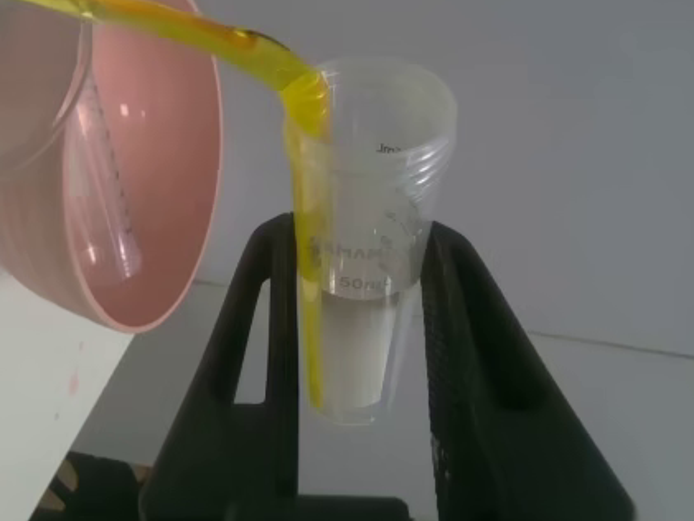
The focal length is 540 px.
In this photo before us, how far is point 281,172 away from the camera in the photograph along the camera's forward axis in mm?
358

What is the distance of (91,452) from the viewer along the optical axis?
0.671 m

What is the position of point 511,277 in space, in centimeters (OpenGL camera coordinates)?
(11.8, -1.3, -39.3)

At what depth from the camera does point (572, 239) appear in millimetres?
365

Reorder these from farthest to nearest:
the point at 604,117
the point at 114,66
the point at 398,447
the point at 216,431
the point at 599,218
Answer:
the point at 398,447
the point at 599,218
the point at 604,117
the point at 114,66
the point at 216,431

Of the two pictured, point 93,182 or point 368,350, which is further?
point 93,182

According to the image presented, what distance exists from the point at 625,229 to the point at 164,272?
0.287 meters

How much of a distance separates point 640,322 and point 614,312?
0.022m

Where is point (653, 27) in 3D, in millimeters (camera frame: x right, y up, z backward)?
(153, 117, -276)

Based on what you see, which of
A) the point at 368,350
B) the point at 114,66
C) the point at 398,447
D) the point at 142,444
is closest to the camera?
the point at 368,350

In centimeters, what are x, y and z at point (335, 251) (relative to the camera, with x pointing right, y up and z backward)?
(-0.3, 0.2, -11.4)

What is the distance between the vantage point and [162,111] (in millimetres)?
273

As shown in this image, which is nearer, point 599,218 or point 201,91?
point 201,91

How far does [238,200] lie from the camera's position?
378mm

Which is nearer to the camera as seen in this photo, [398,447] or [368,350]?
[368,350]

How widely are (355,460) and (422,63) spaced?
0.438m

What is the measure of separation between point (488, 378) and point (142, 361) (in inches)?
19.63

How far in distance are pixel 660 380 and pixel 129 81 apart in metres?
0.440

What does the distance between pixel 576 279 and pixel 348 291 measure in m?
0.311

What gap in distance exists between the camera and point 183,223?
290 millimetres

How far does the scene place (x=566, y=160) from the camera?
1.079 feet

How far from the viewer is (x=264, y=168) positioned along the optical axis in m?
0.358

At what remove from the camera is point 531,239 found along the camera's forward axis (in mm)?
369
